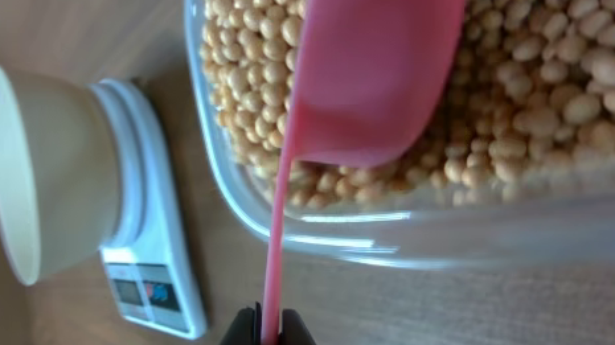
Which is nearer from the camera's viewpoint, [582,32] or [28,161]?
[582,32]

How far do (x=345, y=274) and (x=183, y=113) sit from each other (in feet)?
0.562

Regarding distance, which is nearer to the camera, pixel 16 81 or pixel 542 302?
pixel 542 302

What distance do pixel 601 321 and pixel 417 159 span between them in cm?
8.0

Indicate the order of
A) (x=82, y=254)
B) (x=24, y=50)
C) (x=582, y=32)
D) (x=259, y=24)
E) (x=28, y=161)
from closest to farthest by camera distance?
(x=582, y=32) → (x=259, y=24) → (x=28, y=161) → (x=82, y=254) → (x=24, y=50)

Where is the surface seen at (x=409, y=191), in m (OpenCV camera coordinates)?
(0.029, 0.005, 0.125)

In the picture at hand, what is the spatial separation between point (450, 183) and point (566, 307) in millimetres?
67

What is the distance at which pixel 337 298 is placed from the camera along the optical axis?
22.2 centimetres

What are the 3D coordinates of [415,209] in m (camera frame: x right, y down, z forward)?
(0.029, 0.010, 0.117)

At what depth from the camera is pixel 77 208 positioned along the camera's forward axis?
0.274 metres

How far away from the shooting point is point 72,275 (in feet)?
1.957

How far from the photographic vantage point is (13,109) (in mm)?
251

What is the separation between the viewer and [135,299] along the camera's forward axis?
0.377 metres

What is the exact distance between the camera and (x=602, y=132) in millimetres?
101

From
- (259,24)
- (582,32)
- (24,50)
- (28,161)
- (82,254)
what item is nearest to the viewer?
(582,32)

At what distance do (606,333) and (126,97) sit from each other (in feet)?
1.018

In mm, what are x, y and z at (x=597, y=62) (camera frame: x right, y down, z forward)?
(63, -24, 100)

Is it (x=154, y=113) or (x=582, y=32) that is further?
(x=154, y=113)

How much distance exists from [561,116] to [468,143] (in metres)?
0.023

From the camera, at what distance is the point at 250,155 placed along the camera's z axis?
0.482 feet

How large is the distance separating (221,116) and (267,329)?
89 mm

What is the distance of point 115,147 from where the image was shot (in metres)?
0.300

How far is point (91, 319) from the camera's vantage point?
0.553m
